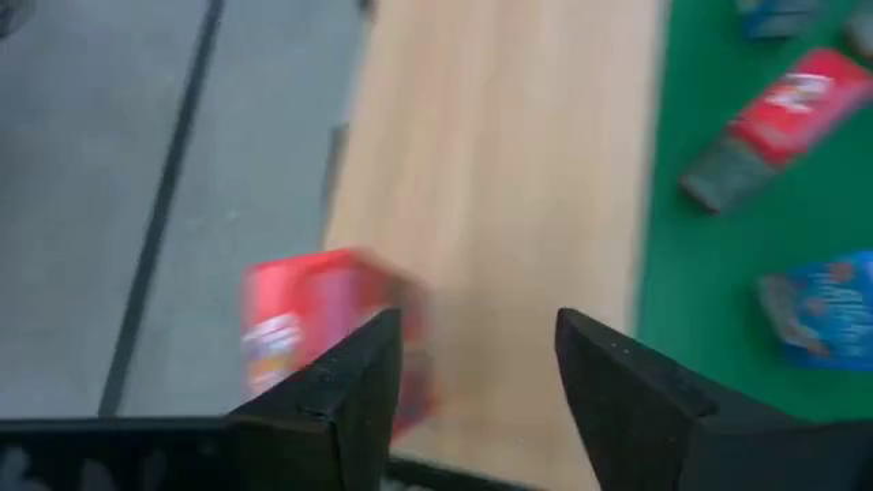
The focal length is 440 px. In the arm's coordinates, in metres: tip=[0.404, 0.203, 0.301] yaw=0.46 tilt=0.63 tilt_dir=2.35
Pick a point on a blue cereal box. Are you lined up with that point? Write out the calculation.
Blue cereal box: pixel (816, 299)
Where the gripper would land if lowered straight down: (519, 346)
Offset right in the image: about 0.194 m
Offset up in the image: about 0.030 m
Image right, in the arm's axes = (cos(yaw), sin(yaw)) = (cos(0.46), sin(0.46)) = (0.896, 0.444)
Image up, in the arm's axes = (-sin(yaw), cos(yaw)) = (-0.444, 0.896)
Move = offset right * image right + offset up * image up = 0.194 * (0.896, 0.444) + 0.030 * (-0.444, 0.896) = (0.161, 0.113) m
New position = tip + move = (0.404, 0.203) + (0.161, 0.113) = (0.565, 0.316) m
Distance to move = sqrt(0.161^2 + 0.113^2) = 0.197 m
Lined up (within 0.02 m)? 0.197 >= 0.02, so no
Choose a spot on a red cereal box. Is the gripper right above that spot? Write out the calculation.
Red cereal box: pixel (816, 94)
Where the gripper would land if lowered straight down: (519, 346)
Offset right in the image: about 0.185 m
Offset up in the image: about 0.148 m
Image right, in the arm's axes = (cos(yaw), sin(yaw)) = (cos(0.46), sin(0.46)) = (0.896, 0.444)
Image up, in the arm's axes = (-sin(yaw), cos(yaw)) = (-0.444, 0.896)
Move = offset right * image right + offset up * image up = 0.185 * (0.896, 0.444) + 0.148 * (-0.444, 0.896) = (0.100, 0.215) m
New position = tip + move = (0.404, 0.203) + (0.100, 0.215) = (0.504, 0.418) m
Distance to move = sqrt(0.100^2 + 0.215^2) = 0.237 m
Lined up (within 0.02 m)? 0.237 >= 0.02, so no
